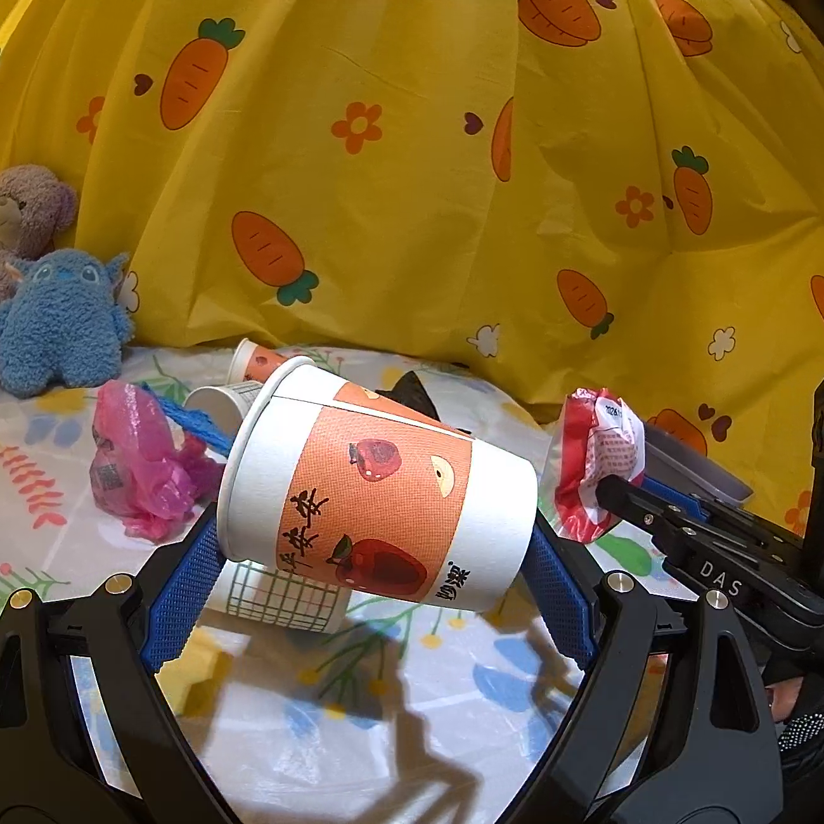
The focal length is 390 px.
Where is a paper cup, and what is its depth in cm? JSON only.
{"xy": [343, 487], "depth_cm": 9.2}
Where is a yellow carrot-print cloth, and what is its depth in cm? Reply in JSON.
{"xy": [636, 198], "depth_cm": 49.9}
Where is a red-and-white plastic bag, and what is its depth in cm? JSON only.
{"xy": [597, 442], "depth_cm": 16.5}
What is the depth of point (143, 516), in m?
0.22
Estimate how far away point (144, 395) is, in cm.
21.4
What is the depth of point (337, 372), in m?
0.53
